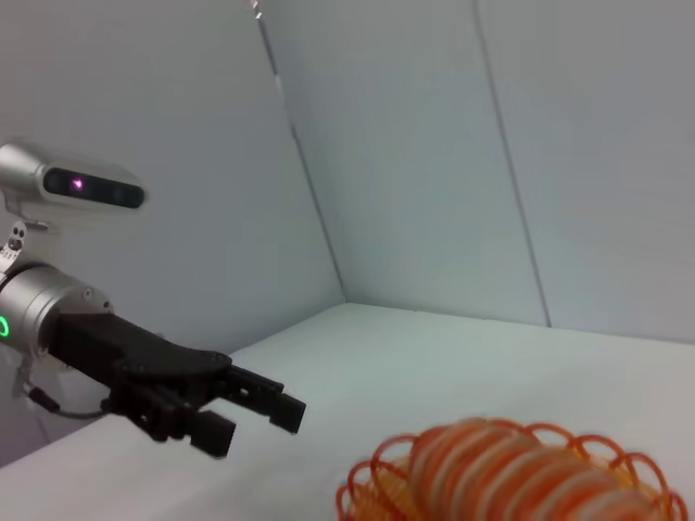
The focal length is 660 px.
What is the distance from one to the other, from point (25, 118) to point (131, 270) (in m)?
0.215

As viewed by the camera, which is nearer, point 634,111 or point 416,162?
point 634,111

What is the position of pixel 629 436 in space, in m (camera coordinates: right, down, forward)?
(0.166, 0.106, 0.402)

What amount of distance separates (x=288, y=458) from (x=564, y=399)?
21.2cm

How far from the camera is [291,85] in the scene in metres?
0.876

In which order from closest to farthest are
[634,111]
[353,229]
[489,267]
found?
[634,111]
[489,267]
[353,229]

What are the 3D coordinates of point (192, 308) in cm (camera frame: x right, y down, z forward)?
(-21.3, 6.2, 86.8)

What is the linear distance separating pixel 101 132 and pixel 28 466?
1.286 feet

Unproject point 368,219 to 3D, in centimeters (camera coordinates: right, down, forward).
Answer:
(1.7, -5.3, 82.2)

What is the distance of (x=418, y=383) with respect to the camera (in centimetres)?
57.5

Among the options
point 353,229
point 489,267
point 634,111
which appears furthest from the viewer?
point 353,229

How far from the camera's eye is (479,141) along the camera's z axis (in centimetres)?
60.1

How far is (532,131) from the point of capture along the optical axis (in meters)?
0.543

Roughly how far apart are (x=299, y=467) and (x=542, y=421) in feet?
0.591

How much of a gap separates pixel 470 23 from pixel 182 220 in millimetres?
460

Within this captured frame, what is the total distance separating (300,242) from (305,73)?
236 millimetres

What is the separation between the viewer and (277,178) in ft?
3.024

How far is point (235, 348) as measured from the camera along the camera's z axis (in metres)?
0.902

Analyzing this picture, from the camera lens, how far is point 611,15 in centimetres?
44.7

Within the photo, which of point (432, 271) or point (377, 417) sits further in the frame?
point (432, 271)

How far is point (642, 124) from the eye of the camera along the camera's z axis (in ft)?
1.501

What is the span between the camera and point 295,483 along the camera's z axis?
0.470m

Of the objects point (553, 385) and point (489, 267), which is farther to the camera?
point (489, 267)
